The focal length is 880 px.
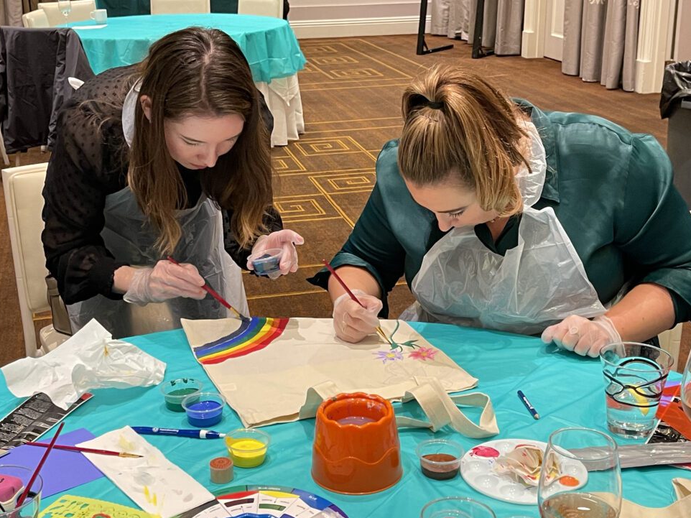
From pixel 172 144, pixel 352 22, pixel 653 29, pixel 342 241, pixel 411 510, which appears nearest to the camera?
pixel 411 510

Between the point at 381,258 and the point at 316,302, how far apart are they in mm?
1618

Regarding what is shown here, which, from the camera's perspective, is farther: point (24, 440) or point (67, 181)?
point (67, 181)

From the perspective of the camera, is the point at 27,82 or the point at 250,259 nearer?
the point at 250,259

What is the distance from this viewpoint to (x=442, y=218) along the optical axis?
1664mm

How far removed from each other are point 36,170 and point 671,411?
5.28 feet

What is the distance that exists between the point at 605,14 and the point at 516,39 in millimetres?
1704

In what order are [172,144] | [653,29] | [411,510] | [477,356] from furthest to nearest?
1. [653,29]
2. [172,144]
3. [477,356]
4. [411,510]

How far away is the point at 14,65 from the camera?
4.72 meters

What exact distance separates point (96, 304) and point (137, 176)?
16.7 inches

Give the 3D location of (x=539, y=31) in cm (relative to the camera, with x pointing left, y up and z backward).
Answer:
(-187, 219, -851)

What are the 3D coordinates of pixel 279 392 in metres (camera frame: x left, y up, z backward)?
(0.11, -0.22, -1.45)

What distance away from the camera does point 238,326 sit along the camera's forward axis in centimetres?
170

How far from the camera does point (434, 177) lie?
62.0 inches

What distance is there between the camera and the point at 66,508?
1.15 metres

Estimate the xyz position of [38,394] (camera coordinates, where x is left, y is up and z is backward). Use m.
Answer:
(0.50, -0.22, -1.44)

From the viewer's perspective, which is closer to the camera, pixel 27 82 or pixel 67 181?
pixel 67 181

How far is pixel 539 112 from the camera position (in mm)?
1792

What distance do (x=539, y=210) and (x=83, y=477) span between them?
995 mm

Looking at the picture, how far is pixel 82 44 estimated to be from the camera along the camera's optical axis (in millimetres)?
4763

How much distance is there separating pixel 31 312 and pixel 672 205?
156 cm

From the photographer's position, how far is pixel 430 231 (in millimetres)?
1818

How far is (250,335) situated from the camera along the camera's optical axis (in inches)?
65.8
